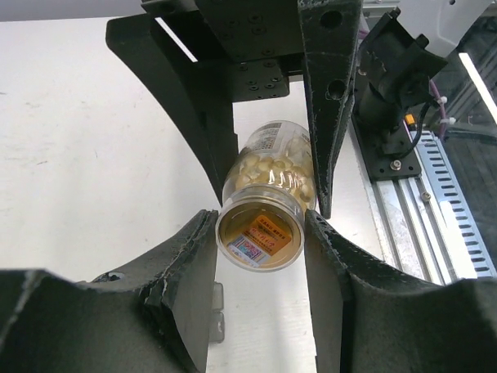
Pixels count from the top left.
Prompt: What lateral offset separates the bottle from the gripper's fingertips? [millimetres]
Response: right by 3 millimetres

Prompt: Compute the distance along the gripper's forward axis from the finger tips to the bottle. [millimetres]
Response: ~6 millimetres

